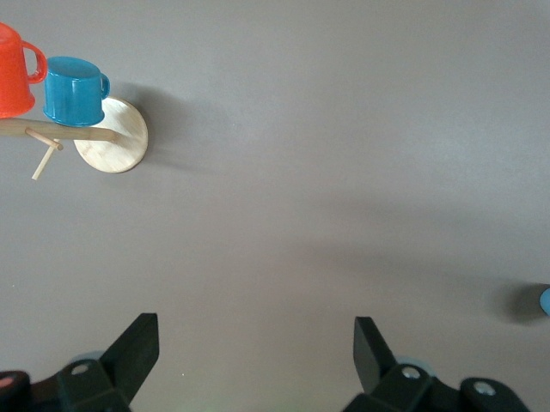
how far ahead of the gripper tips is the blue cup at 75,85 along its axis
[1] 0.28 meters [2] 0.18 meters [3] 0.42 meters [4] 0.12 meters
1
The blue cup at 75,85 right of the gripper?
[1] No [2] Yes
1
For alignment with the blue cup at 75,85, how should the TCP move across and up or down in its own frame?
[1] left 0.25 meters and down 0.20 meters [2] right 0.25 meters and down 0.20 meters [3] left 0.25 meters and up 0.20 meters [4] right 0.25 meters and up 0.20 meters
3
